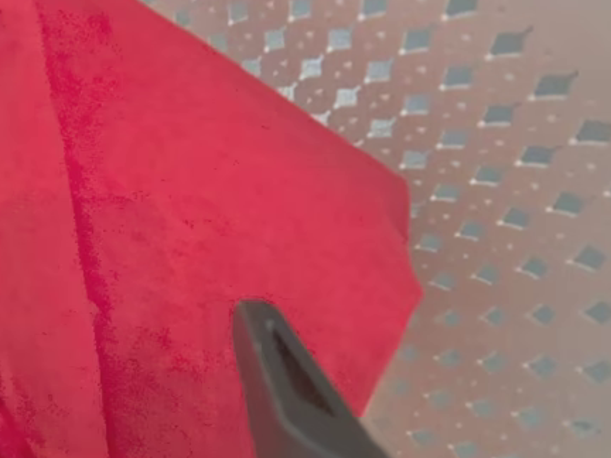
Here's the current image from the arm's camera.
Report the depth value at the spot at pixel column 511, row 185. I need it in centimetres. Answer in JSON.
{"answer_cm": 17.6}
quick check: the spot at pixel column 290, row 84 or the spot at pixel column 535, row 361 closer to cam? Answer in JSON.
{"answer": "spot at pixel column 535, row 361"}
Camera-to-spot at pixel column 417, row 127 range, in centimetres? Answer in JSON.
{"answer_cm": 18.5}
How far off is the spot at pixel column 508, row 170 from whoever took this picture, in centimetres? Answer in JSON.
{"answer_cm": 17.5}
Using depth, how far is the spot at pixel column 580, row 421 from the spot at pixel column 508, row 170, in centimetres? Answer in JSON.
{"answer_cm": 5.7}
